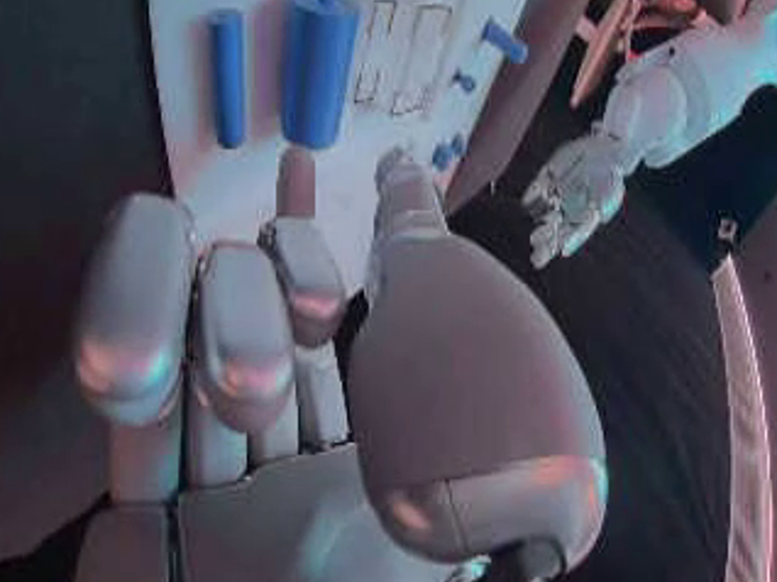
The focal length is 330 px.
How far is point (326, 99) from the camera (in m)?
0.148
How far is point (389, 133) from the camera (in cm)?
26.3
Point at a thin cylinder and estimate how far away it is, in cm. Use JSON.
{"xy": [228, 77], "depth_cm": 12.0}
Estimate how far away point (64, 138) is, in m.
0.096
